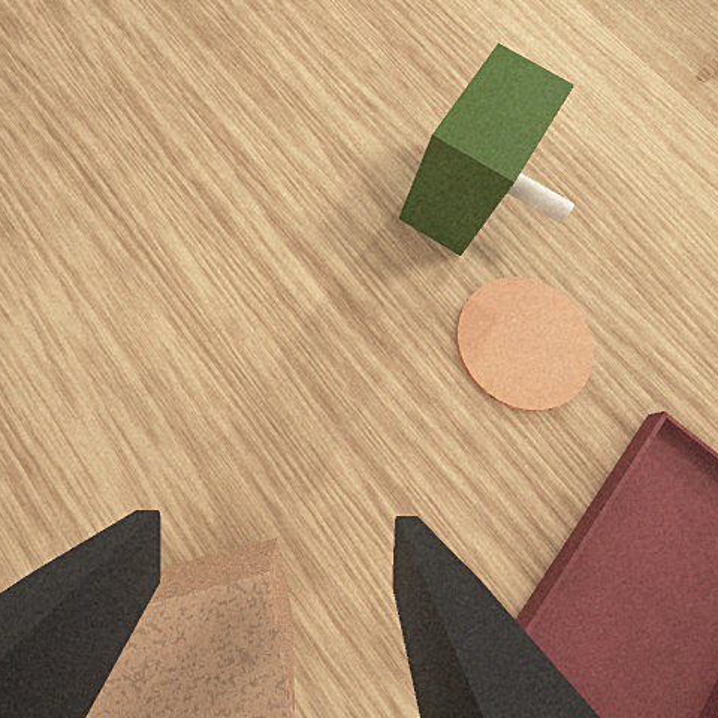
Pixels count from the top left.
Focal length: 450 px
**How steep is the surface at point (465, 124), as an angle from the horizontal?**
0 deg

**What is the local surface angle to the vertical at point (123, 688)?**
90 deg

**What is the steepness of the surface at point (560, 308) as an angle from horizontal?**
0 deg

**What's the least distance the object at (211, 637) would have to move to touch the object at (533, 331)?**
5.7 in

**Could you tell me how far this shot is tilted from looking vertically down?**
18 deg

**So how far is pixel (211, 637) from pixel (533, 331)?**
9.6 in

